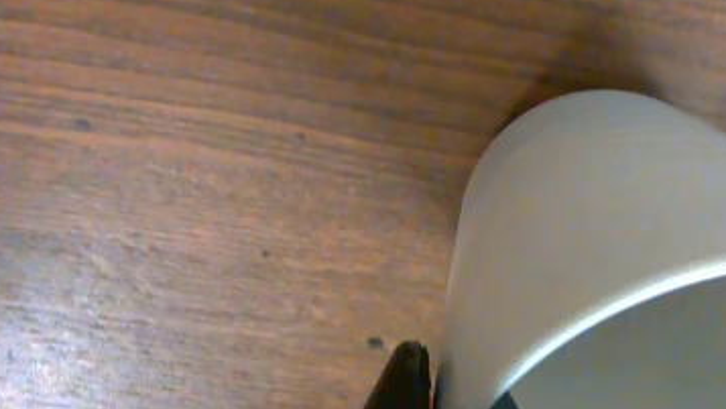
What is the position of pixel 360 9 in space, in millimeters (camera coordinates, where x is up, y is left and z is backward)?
(40, 0, -135)

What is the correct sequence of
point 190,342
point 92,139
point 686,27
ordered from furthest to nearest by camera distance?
point 190,342 → point 92,139 → point 686,27

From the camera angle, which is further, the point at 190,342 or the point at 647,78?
the point at 190,342

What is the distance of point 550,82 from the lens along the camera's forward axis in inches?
5.43

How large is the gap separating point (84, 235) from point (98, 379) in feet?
0.135

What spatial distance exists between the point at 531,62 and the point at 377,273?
0.062 meters

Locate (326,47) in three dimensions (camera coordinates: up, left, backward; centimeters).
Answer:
(3.3, 0.7, -13.9)

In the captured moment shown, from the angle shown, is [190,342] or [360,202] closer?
[360,202]

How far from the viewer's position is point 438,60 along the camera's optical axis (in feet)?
0.453

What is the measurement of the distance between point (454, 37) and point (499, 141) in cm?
2.4

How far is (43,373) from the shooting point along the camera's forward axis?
0.181 metres

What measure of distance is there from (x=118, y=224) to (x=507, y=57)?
3.80 inches

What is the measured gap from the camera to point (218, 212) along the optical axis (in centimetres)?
15.8

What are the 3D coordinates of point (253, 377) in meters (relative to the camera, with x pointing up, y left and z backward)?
(-0.043, 0.027, -0.177)

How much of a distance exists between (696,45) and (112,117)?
127 millimetres

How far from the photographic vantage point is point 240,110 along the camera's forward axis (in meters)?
0.147

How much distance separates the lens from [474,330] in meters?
0.084

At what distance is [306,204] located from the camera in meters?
0.155

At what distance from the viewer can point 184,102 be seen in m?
0.147

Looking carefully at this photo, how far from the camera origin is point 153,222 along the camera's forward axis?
0.160 m

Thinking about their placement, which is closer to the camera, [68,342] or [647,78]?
[647,78]

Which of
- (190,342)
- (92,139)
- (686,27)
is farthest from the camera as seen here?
(190,342)

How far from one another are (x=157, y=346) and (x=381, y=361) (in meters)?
0.055
